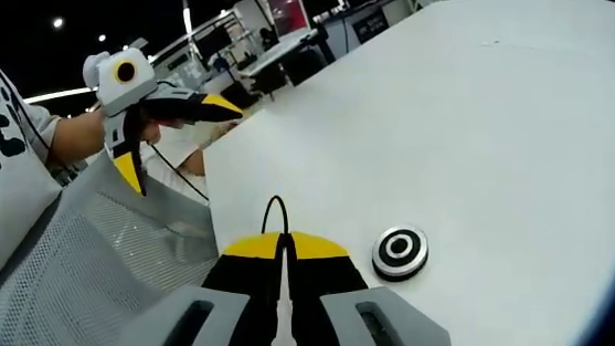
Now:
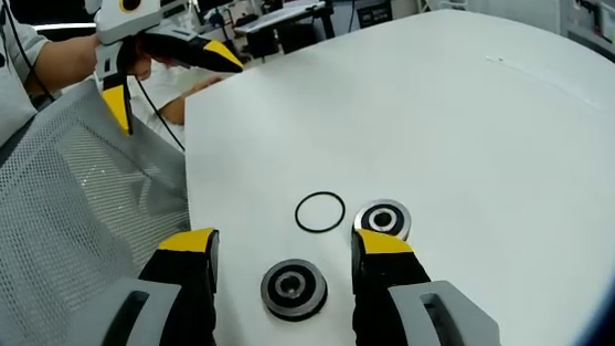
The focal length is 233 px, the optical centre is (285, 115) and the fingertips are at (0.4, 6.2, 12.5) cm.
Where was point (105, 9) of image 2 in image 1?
[103, 84]
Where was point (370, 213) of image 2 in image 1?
[387, 242]
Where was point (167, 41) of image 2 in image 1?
[167, 103]
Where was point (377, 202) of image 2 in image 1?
[393, 229]
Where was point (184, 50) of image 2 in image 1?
[185, 108]
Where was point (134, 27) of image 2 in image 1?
[134, 96]
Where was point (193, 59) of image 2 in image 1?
[196, 115]
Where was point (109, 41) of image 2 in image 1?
[114, 112]
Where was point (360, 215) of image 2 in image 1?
[377, 244]
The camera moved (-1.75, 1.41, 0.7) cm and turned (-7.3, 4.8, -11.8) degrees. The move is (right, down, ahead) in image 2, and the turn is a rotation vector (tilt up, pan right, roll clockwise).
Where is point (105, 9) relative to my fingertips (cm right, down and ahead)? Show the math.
Same point in image 1: (103, 84)
Lens distortion: too large to triangulate
Depth: about 17.1 cm
Right of the camera: about -18.9 cm
Down from the camera: about -11.2 cm
Offset = (right, down, depth) - fingertips = (-18.9, -11.2, 17.1) - (0.4, 6.2, 12.5) = (-19.3, -17.4, 4.6) cm
Between the fingers? no
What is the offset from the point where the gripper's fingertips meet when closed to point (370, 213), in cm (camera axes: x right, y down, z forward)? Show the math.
Same point in image 1: (387, 242)
Lens distortion: too large to triangulate
Depth: about 15.1 cm
Right of the camera: about 6.2 cm
Down from the camera: about 7.1 cm
Offset = (right, down, depth) - fingertips = (6.2, 7.1, 15.1) - (0.4, 6.2, 12.5) = (5.8, 0.9, 2.6) cm
Between the fingers? no
